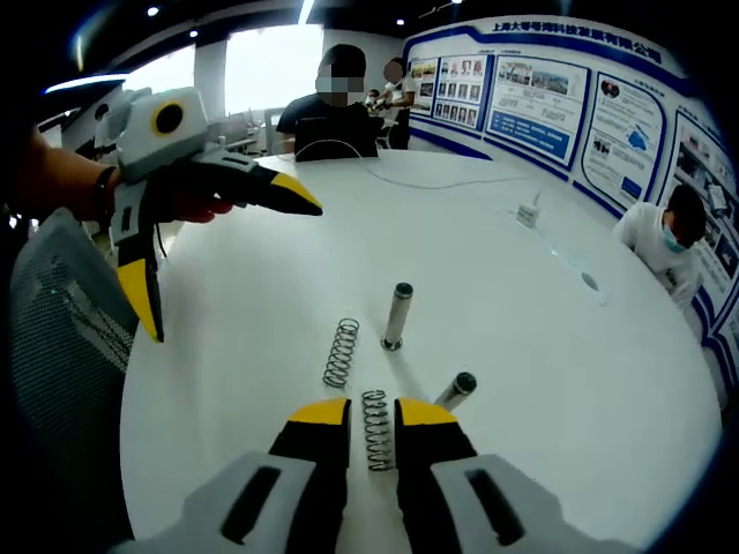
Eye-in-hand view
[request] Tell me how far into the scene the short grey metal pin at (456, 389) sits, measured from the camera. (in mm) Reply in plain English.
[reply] Maybe 101 mm.
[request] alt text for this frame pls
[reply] Gripper over springs and metal pins on white table
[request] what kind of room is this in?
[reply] It looks like an office or lab space with big display boards on the wall.
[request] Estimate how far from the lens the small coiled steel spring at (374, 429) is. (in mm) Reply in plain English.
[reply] The depth is 133 mm.
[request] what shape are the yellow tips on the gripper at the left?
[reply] They taper to a point, like narrow wedges.
